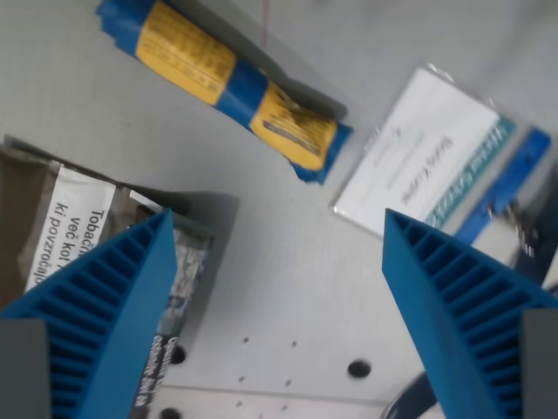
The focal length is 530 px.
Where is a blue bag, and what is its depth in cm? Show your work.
Location: (227, 90)
Edges: (205, 102), (237, 55)
Apparent size = sqrt((237 - 205)^2 + (102 - 55)^2) = 57 px
True size ≈ 3.1 cm
Distance from the camera = focal length * true size / apparent size = 530 * 3.1 / 57 = 28.8 cm
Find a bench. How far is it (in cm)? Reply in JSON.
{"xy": [287, 297], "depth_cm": 37.8}
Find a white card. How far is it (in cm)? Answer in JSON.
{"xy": [426, 155], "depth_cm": 33.5}
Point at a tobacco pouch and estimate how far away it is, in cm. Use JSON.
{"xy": [74, 226], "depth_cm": 35.0}
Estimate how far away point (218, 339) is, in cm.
39.2
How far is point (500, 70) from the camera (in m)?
0.315
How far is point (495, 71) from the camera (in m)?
0.315
